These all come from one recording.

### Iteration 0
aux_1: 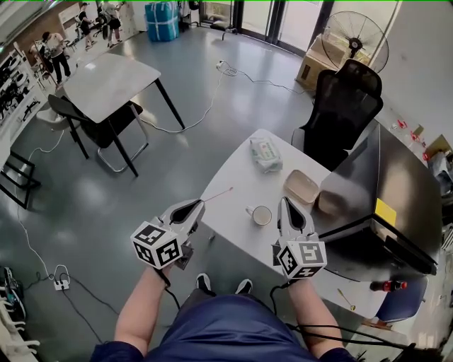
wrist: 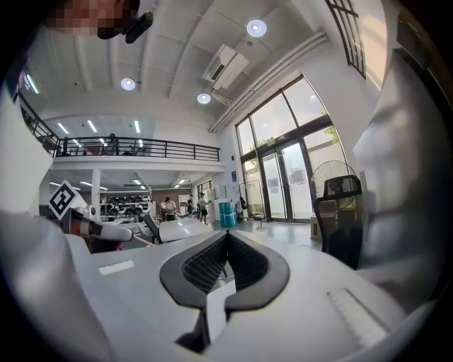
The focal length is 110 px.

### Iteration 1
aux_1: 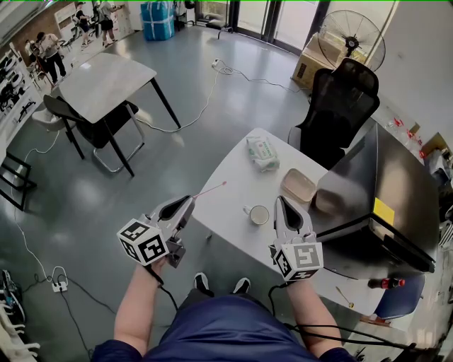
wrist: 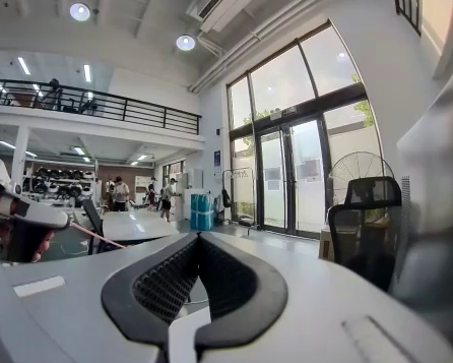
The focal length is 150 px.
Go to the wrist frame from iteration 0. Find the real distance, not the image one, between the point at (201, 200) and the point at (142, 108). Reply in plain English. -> Straight line: 17.5 feet.
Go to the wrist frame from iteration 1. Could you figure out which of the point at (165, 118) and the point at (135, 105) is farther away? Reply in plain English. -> The point at (165, 118), by depth.
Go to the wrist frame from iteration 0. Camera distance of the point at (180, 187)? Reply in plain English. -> Around 22.4 feet.
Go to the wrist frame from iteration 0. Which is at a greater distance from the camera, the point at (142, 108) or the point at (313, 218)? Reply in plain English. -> the point at (142, 108)
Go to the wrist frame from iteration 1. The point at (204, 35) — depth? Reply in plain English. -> I'd say 11.2 feet.
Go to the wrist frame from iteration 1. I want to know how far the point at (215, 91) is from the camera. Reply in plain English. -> Its depth is about 15.0 feet.
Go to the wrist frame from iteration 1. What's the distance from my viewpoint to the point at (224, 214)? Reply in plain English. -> I'd estimate 14.3 feet.
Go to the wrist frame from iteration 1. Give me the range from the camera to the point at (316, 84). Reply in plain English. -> Around 8.6 feet.
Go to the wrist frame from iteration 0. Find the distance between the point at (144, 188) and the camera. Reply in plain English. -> The depth is 19.4 feet.
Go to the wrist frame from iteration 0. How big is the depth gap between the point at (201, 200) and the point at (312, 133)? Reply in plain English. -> The gap is 9.4 feet.
